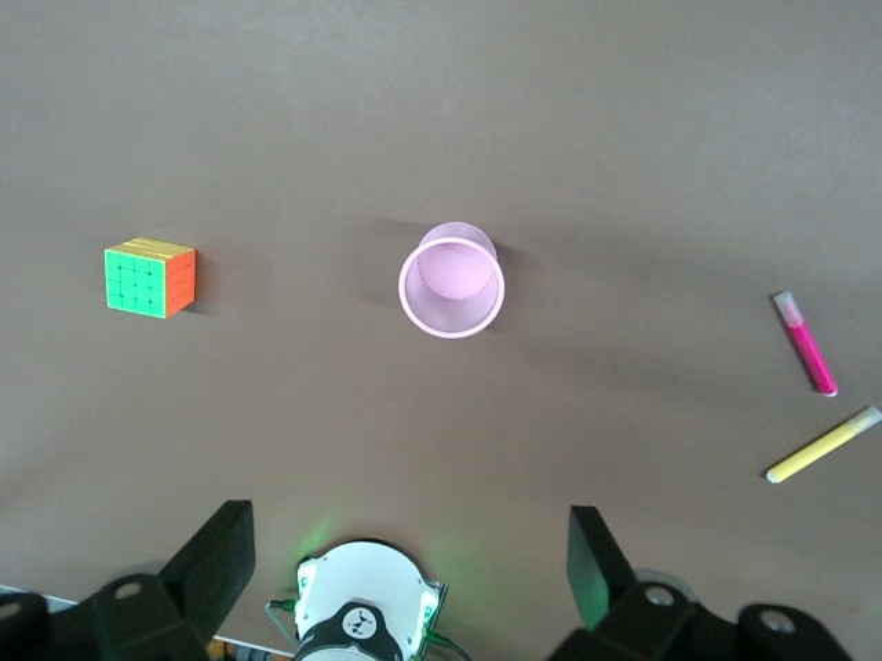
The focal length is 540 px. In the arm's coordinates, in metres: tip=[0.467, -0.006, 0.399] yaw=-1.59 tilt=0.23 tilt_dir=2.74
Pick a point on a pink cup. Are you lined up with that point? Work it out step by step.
Pink cup: pixel (451, 285)
Spot straight below the gripper: (468, 281)
Offset right in the image ~ -0.017 m
Offset up in the image ~ -0.005 m
Image right, in the arm's axes = (cos(yaw), sin(yaw)) = (cos(-1.59), sin(-1.59)) = (-0.019, -1.000)
Image up, in the arm's axes = (-sin(yaw), cos(yaw)) = (1.000, -0.019)
Move = offset right * image right + offset up * image up = -0.017 * (-0.019, -1.000) + (-0.005) * (1.000, -0.019) = (-0.005, 0.017) m
Target = tip + move = (0.467, -0.006) + (-0.005, 0.017) = (0.462, 0.011) m
Length of the move = sqrt((-0.005)**2 + 0.017**2) = 0.018 m
Lined up (within 0.02 m)? 0.018 < 0.02, so yes
